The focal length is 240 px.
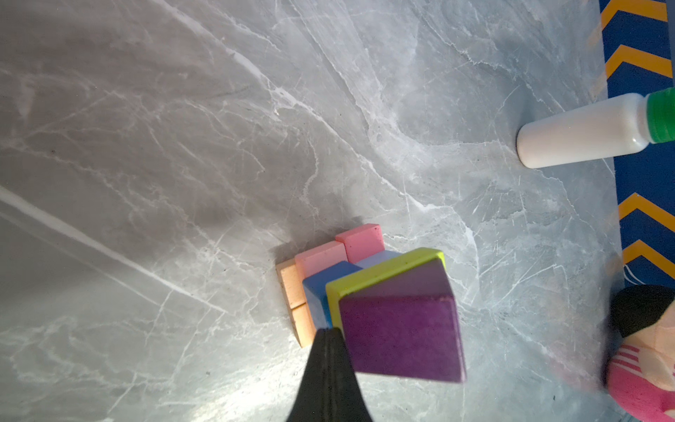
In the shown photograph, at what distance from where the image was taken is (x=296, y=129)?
6.54 inches

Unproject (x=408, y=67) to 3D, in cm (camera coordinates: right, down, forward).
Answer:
(7.0, -11.6, 20.9)

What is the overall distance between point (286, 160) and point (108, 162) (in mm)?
95

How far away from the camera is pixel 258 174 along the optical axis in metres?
0.155

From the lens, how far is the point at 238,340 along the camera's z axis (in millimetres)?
149

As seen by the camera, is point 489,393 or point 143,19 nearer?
point 143,19

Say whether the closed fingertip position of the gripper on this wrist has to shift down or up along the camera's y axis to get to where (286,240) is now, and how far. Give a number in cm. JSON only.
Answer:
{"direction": "up", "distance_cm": 3.0}

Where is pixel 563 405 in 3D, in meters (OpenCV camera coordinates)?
(0.313, 0.247, 0.316)

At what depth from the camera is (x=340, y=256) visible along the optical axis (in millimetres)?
146

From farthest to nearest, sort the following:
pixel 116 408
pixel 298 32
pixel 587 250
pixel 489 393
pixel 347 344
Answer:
pixel 587 250 > pixel 489 393 > pixel 298 32 > pixel 116 408 > pixel 347 344

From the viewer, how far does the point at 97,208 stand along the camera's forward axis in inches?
4.80

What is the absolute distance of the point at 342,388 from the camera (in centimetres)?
6.4

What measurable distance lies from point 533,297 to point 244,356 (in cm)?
33.4

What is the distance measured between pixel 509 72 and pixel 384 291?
0.313 meters

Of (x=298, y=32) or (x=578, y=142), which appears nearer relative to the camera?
(x=298, y=32)

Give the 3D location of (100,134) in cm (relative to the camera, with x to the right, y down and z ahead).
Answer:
(-11.9, -3.5, 12.3)

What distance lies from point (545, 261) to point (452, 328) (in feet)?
1.060

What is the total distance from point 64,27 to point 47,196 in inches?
3.11

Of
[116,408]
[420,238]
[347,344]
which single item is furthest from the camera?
[420,238]

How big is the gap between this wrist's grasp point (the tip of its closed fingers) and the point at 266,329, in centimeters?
7.8

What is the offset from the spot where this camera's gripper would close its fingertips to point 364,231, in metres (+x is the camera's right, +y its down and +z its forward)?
(0.023, -0.036, 0.060)

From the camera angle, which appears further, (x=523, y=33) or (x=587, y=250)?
(x=587, y=250)

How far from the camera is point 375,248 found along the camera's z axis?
15.6 cm

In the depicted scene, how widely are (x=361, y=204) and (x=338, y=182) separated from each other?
26 mm

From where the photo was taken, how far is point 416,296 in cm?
8.4

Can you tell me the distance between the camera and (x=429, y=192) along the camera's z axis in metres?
0.218

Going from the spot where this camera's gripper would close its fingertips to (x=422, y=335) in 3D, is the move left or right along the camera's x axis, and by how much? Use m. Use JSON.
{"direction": "right", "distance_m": 0.033}
